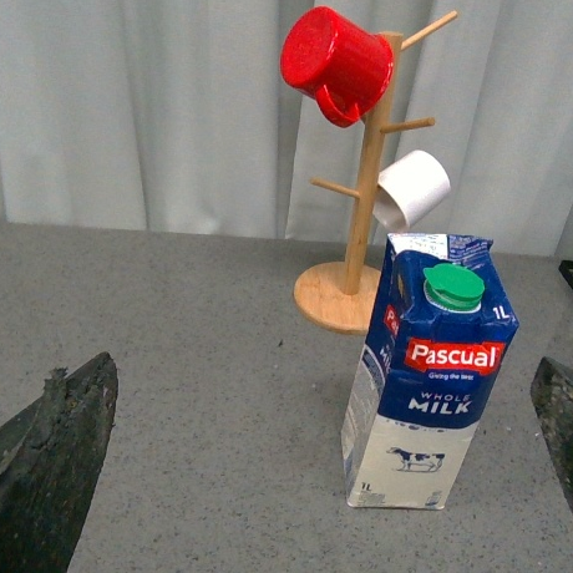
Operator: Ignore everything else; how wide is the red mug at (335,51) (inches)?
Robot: Looks like 3.7 inches.
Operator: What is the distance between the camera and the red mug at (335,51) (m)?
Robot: 0.383 meters or so.
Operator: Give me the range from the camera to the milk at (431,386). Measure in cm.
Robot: 28.3 centimeters, roughly.
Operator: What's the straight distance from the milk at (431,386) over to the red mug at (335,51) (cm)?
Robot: Estimated: 26.1 centimeters.
